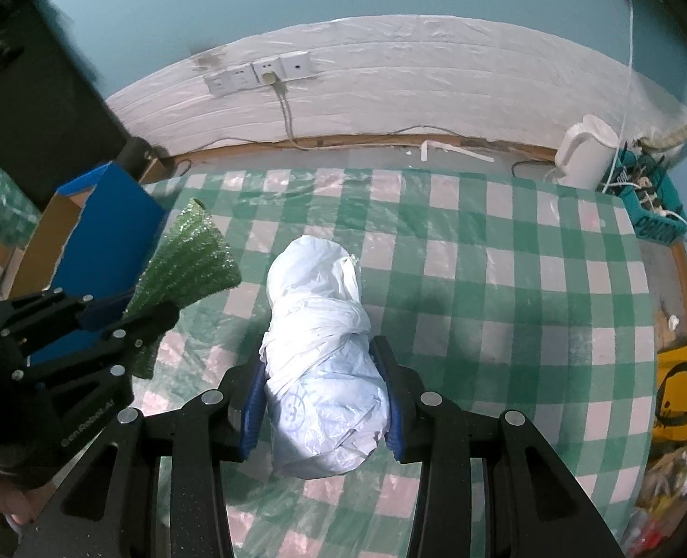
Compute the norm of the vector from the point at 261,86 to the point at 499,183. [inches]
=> approx. 28.6 in
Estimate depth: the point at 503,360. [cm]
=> approx. 21.2 cm
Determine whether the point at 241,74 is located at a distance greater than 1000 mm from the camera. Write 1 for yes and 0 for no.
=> 0
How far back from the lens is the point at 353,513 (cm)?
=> approx. 17.0 cm
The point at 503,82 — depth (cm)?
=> approx. 53.3 cm
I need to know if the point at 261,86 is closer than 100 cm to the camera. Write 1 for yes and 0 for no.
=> 1
